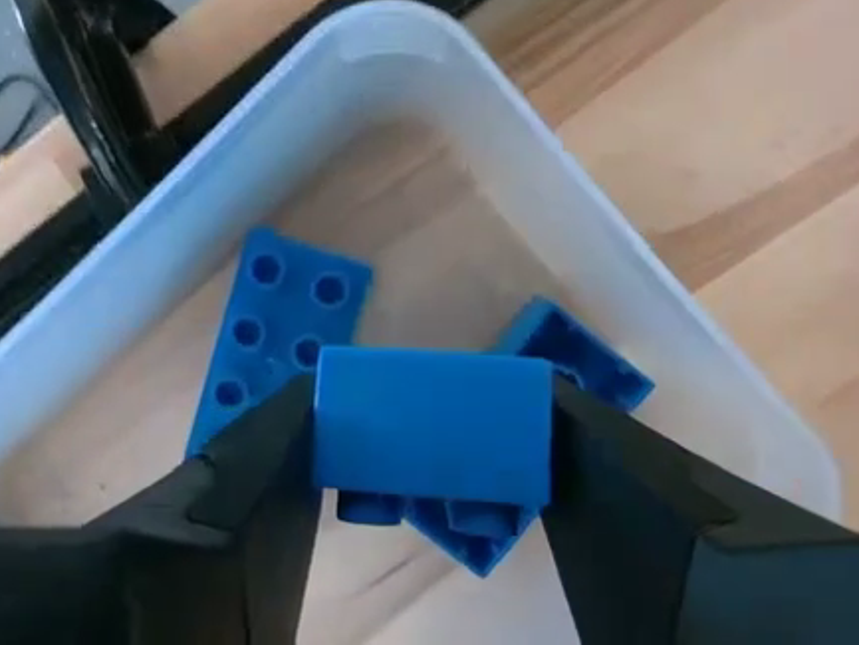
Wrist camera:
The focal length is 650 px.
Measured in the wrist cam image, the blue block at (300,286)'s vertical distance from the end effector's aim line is 4 millimeters up.
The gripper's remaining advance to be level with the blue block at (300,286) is 51 millimeters.
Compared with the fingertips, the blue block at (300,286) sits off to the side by 28 millimeters to the left.
